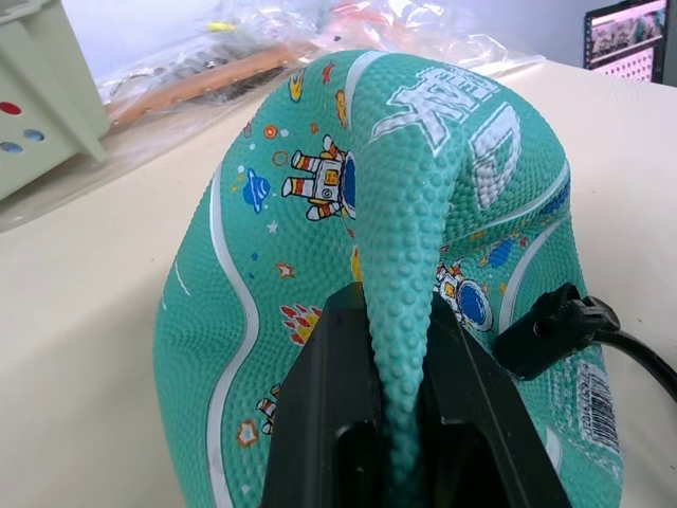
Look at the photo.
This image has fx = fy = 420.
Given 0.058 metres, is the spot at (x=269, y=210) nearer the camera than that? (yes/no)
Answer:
no
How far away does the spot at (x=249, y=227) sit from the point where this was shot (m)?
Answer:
0.132 metres
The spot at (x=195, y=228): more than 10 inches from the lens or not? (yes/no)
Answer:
no
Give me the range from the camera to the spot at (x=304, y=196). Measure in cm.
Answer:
12.4 centimetres
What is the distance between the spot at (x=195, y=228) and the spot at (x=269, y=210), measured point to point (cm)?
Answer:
3.2 centimetres
